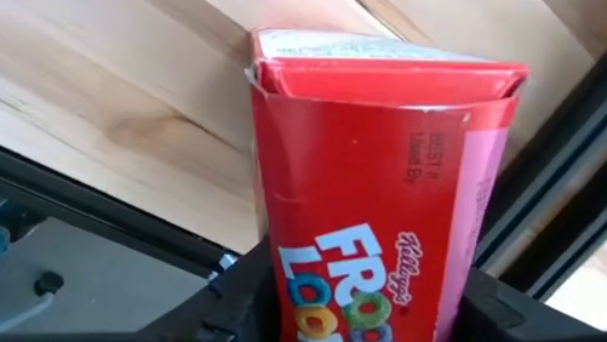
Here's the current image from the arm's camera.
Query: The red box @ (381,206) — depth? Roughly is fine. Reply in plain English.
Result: Relative to the camera, the red box @ (381,206) sits at a depth of 61 mm.
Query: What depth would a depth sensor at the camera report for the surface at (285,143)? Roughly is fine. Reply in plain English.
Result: From where the picture was taken, the surface at (285,143) is about 59 mm away.
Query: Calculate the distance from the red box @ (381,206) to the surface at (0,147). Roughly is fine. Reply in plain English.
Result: Measured in 3D, the distance from the red box @ (381,206) to the surface at (0,147) is 177 mm.
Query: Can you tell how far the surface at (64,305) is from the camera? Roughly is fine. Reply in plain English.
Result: The distance from the camera to the surface at (64,305) is 1060 mm.
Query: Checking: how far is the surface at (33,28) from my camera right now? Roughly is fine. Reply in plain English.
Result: The z-distance from the camera to the surface at (33,28) is 151 mm.
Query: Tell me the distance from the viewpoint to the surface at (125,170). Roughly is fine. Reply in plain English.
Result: Relative to the camera, the surface at (125,170) sits at a depth of 179 mm.
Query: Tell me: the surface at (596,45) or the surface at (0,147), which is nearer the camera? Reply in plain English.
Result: Of the two, the surface at (596,45) and the surface at (0,147), the one nearest the camera is the surface at (0,147).
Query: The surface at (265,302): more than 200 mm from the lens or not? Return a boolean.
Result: False
